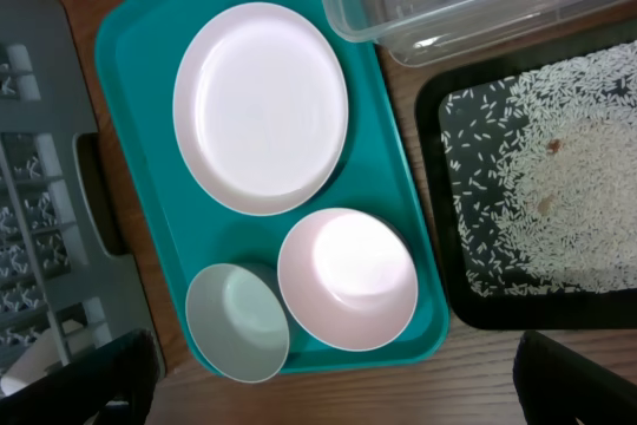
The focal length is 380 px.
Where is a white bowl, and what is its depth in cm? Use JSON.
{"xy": [346, 270], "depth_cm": 35.0}
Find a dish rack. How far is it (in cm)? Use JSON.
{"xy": [45, 273], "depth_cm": 39.1}
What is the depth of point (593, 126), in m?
0.26
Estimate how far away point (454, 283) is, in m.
0.31
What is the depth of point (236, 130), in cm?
37.3
